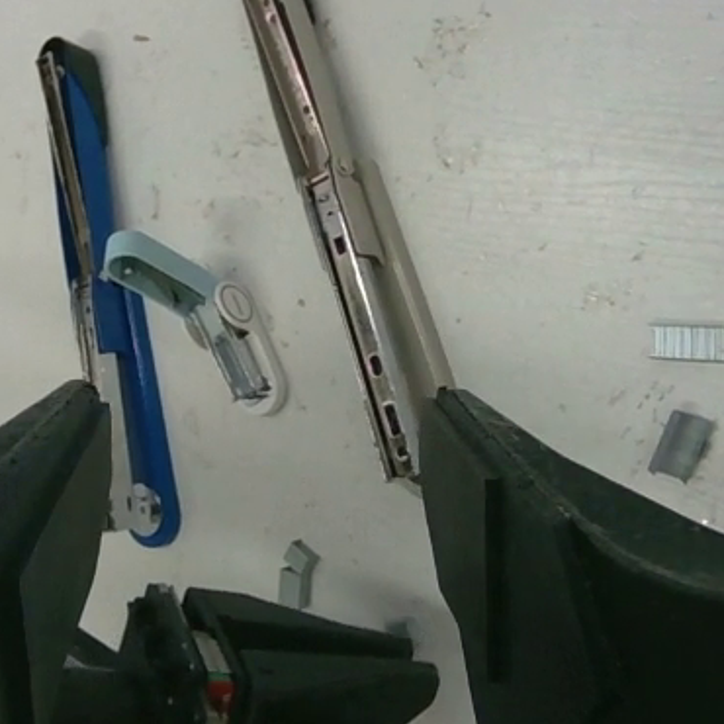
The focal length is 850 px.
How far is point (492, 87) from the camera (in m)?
0.354
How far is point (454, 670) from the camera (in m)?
0.361
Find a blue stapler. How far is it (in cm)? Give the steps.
Position in the image: (110, 317)
Edge pixels: (56, 39), (152, 544)
Size in pixels = √((152 − 56)² + (544 − 39)²) = 514 px
Real size ≈ 28.7 cm
Depth = focal length × real size / size in pixels = 850 × 28.7 / 514 = 47.5 cm
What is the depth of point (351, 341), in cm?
36.3
